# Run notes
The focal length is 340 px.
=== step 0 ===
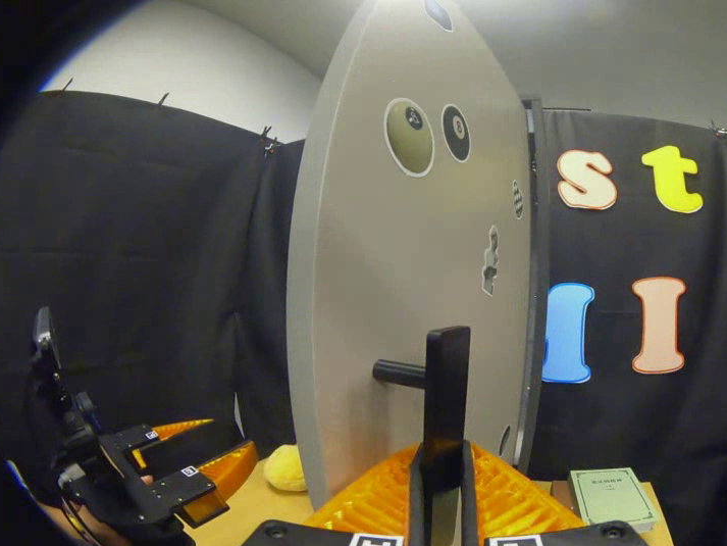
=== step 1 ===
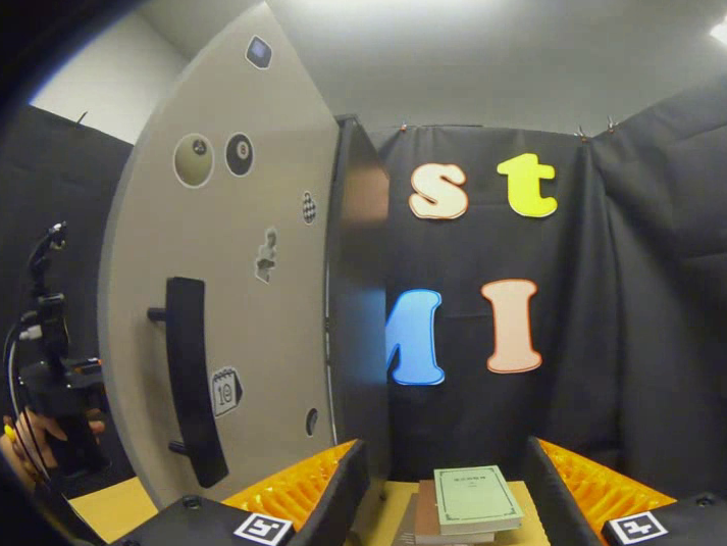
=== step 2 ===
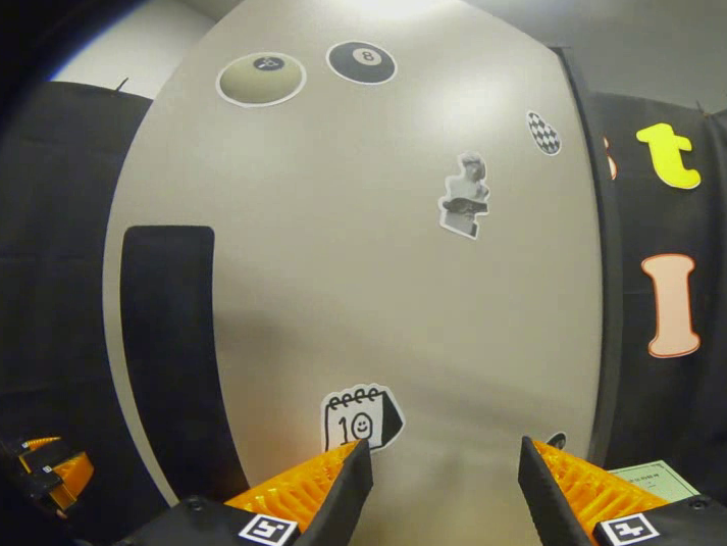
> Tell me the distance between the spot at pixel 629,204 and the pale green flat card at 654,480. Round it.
69 cm
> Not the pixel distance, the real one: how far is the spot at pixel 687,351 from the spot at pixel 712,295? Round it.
18 cm
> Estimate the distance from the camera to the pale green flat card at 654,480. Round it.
28 cm
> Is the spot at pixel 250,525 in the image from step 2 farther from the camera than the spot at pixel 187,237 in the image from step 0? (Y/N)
N
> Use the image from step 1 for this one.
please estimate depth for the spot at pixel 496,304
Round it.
78 cm
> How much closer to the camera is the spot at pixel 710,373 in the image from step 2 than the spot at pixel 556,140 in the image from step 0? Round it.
33 cm
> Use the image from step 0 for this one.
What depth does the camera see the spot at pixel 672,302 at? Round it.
52 cm
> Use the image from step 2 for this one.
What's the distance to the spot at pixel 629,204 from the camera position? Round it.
55 cm
